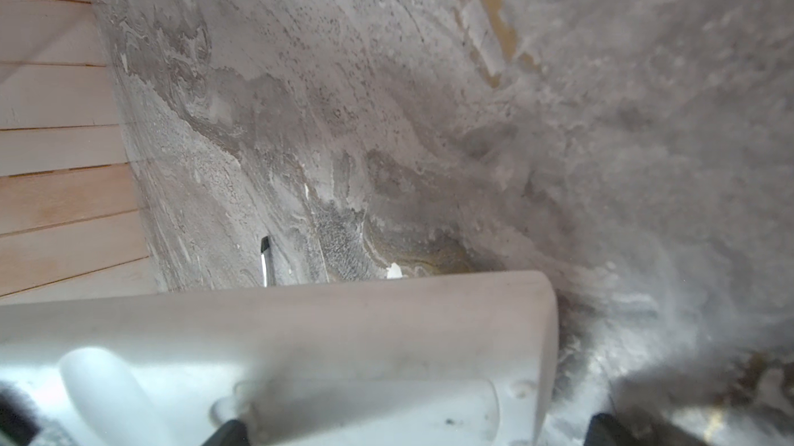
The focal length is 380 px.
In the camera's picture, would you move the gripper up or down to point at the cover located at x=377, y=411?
up
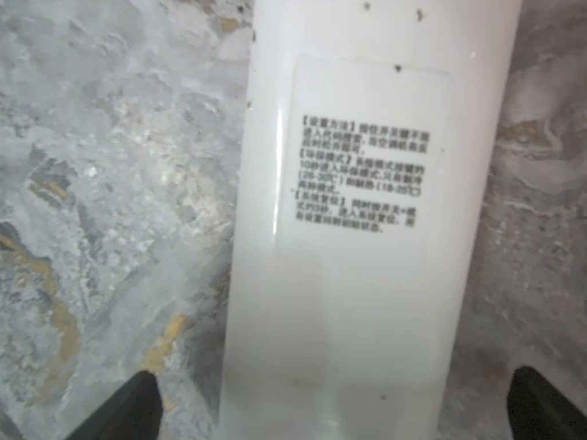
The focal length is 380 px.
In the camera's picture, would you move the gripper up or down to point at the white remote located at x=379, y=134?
up
